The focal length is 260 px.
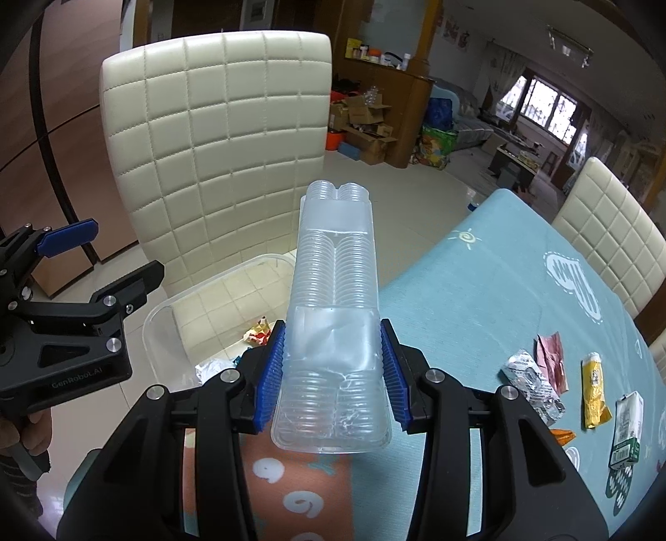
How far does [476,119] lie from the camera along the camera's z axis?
3.502 meters

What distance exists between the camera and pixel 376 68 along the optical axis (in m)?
1.647

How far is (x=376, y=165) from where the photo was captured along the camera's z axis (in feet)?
6.637

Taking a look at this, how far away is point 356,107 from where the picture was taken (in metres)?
1.763

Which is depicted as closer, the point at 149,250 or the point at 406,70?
the point at 149,250

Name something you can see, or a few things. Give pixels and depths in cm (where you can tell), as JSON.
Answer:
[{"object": "cream quilted chair", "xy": [208, 146], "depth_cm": 32.9}, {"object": "pink wrapper", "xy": [551, 353]}, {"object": "clear ribbed plastic tray", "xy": [333, 291]}, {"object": "table", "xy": [478, 291], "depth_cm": 22.2}, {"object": "small orange scrap", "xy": [562, 436]}, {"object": "yellow sachet", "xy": [595, 391]}]

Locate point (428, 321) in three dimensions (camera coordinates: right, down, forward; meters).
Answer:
(0.077, 0.043, 0.192)

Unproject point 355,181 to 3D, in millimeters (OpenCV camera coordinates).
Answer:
(165, -619, 1778)

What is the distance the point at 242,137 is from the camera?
356mm

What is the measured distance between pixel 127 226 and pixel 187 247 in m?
1.005

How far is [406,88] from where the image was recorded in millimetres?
1593

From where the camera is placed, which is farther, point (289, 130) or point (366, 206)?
point (289, 130)

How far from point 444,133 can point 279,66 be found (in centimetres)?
224.1

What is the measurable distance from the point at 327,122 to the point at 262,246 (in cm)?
29.6

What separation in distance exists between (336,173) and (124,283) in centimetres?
186.0

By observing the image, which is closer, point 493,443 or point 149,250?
point 493,443

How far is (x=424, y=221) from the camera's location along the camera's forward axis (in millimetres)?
1594

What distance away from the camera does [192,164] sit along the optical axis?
32.7 centimetres
